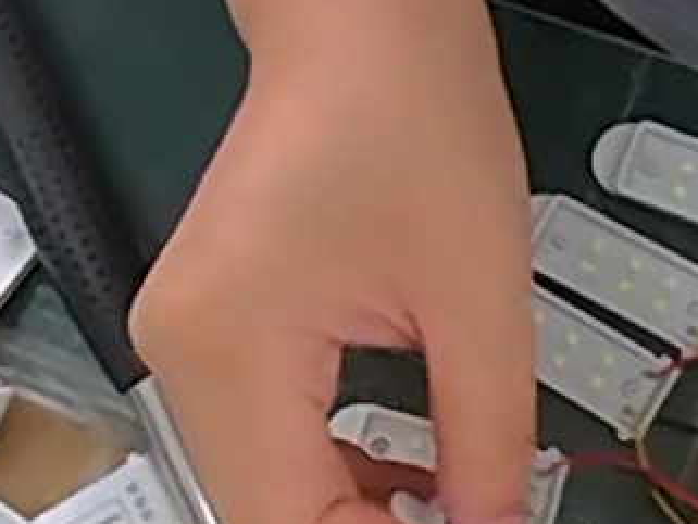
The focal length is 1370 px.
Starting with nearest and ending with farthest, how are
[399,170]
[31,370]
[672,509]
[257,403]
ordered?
[257,403], [399,170], [672,509], [31,370]

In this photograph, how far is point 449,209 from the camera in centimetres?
25.6

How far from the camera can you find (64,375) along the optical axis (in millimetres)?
348

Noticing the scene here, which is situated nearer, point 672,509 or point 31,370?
point 672,509

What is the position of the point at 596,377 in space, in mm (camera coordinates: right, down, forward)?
(60, 28, 331)

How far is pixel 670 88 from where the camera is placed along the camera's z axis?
0.35 m

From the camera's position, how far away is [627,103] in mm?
348

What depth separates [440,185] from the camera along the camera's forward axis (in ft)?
0.84

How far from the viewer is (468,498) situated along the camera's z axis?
251mm

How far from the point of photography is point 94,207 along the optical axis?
34.0 centimetres

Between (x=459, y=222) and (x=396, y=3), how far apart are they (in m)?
0.04

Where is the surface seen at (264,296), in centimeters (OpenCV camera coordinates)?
(-1.4, 0.6, 23.2)

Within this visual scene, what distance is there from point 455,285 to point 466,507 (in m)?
0.04

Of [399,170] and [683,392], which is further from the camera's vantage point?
[683,392]

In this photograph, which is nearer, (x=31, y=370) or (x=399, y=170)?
(x=399, y=170)

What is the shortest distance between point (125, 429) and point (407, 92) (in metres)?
0.13

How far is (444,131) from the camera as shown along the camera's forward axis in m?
0.26

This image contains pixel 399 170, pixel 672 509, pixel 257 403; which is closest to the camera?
pixel 257 403

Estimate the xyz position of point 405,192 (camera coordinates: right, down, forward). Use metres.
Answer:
(0.010, -0.013, 0.252)

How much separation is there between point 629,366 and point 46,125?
15.5 cm

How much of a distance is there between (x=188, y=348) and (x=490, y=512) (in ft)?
0.21

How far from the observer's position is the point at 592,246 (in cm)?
33.9

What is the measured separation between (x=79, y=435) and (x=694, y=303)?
155mm
